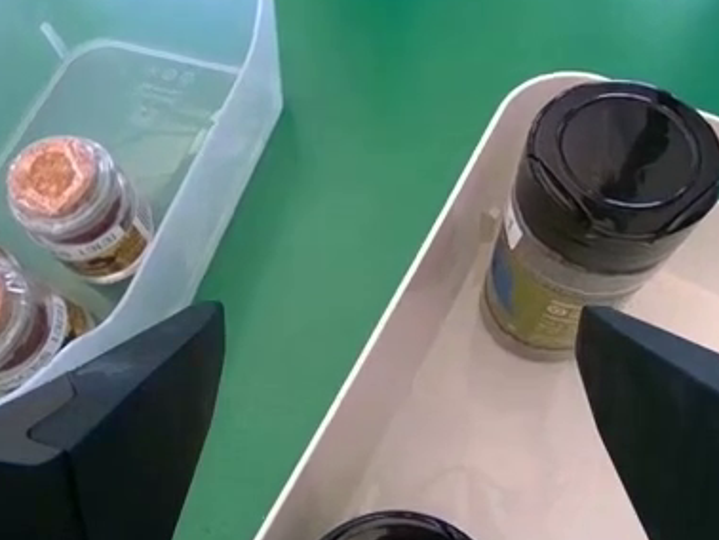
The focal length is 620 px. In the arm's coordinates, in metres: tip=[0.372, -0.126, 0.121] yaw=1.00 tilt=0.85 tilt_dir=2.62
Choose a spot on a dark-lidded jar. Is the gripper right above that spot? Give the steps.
Dark-lidded jar: at (622, 164)
Spot straight below the gripper: (383, 451)
Error right in the picture ≈ 0.057 m
Error up in the picture ≈ 0.045 m
Picture right, in the arm's axes = (cos(yaw), sin(yaw)) = (cos(1.00), sin(1.00)) = (0.540, 0.841)
Picture up, in the arm's axes = (-sin(yaw), cos(yaw)) = (-0.841, 0.540)
Move = error right × picture right + error up × picture up = 0.057 × (0.540, 0.841) + 0.045 × (-0.841, 0.540) = (-0.007, 0.072) m
Goal = tip + move = (0.372, -0.126) + (-0.007, 0.072) = (0.365, -0.054) m
Distance to move = √((-0.007)² + 0.072²) = 0.072 m
Lined up (within 0.02 m)? 0.072 ≥ 0.02, so no
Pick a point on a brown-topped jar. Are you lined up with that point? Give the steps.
Brown-topped jar: at (82, 213)
Spot straight below the gripper: (383, 451)
Error right in the picture ≈ -0.100 m
Error up in the picture ≈ 0.071 m
Picture right, in the arm's axes = (cos(yaw), sin(yaw)) = (cos(1.00), sin(1.00)) = (0.540, 0.841)
Picture up, in the arm's axes = (-sin(yaw), cos(yaw)) = (-0.841, 0.540)
Move = error right × picture right + error up × picture up = -0.100 × (0.540, 0.841) + 0.071 × (-0.841, 0.540) = (-0.114, -0.046) m
Goal = tip + move = (0.372, -0.126) + (-0.114, -0.046) = (0.258, -0.172) m
Distance to move = √((-0.114)² + (-0.046)²) = 0.123 m
Lined up (within 0.02 m)? 0.123 ≥ 0.02, so no
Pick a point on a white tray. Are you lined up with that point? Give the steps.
White tray: at (459, 440)
Spot straight below the gripper: (383, 451)
Error right in the picture ≈ 0.028 m
Error up in the picture ≈ 0.003 m
Picture right, in the arm's axes = (cos(yaw), sin(yaw)) = (cos(1.00), sin(1.00)) = (0.540, 0.841)
Picture up, in the arm's axes = (-sin(yaw), cos(yaw)) = (-0.841, 0.540)
Move = error right × picture right + error up × picture up = 0.028 × (0.540, 0.841) + 0.003 × (-0.841, 0.540) = (0.013, 0.025) m
Goal = tip + move = (0.372, -0.126) + (0.013, 0.025) = (0.385, -0.101) m
Distance to move = √(0.013² + 0.025²) = 0.028 m
Lined up (within 0.02 m)? 0.028 ≥ 0.02, so no
